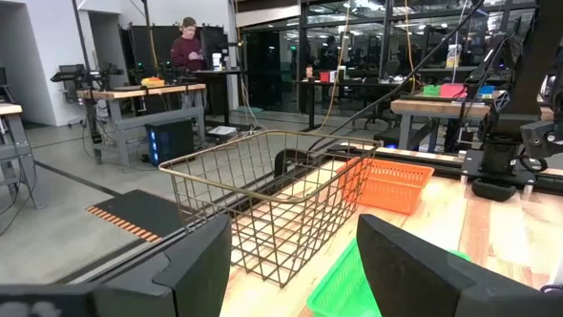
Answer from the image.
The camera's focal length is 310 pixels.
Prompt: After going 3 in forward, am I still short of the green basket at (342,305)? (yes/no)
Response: yes

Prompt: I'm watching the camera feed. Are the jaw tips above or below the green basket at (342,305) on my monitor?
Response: above

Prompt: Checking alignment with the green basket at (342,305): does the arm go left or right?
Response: right

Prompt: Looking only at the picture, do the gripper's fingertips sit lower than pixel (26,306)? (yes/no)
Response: no

